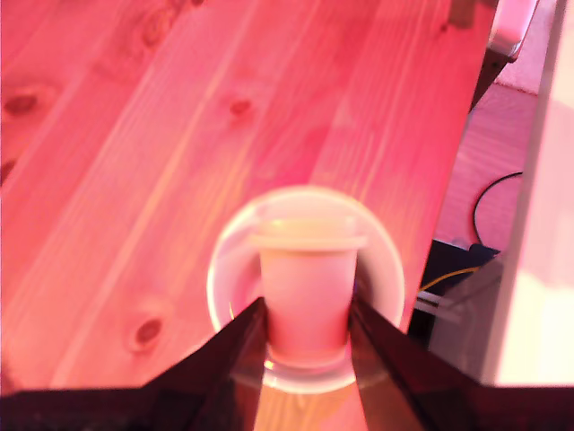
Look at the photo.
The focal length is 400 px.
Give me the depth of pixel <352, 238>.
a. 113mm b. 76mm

a

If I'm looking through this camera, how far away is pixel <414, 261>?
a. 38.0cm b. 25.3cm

b

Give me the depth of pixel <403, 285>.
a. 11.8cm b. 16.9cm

b

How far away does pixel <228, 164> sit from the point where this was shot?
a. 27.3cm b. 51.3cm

a

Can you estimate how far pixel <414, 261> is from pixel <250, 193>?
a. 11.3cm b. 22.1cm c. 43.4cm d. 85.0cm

a

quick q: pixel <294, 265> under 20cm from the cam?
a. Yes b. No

a

